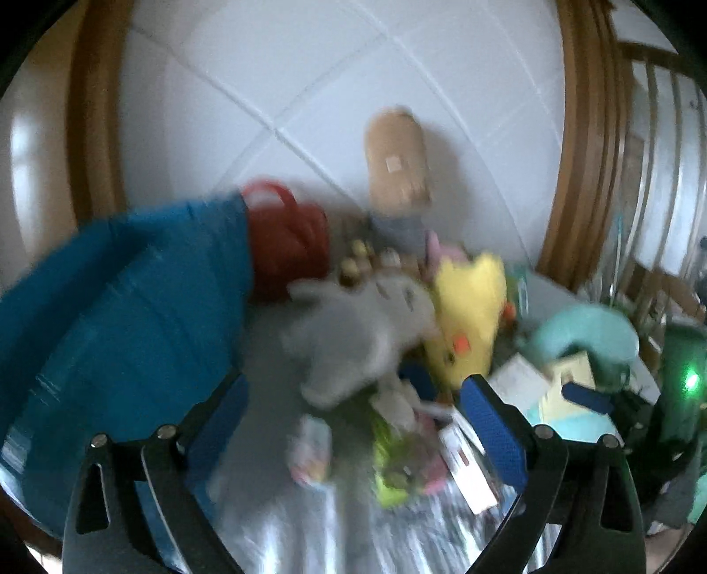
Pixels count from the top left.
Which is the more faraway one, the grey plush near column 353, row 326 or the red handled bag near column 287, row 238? the red handled bag
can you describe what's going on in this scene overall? it's a fisheye view over a cluttered surface piled with soft toys, packets and other bits, against a white wall with diagonal lines and wooden trim. a big blue fabric item fills the left side, and the gripper's dark fingers with blue pads reach in from the bottom. a green light is glowing on the right.
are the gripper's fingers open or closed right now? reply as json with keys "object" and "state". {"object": "gripper fingers", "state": "open"}
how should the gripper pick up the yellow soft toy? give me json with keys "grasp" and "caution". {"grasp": "pinch the middle of its body with a gentle squeeze and lift straight up", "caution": "it's in a crowded pile, so avoid dragging the neighbouring items along"}
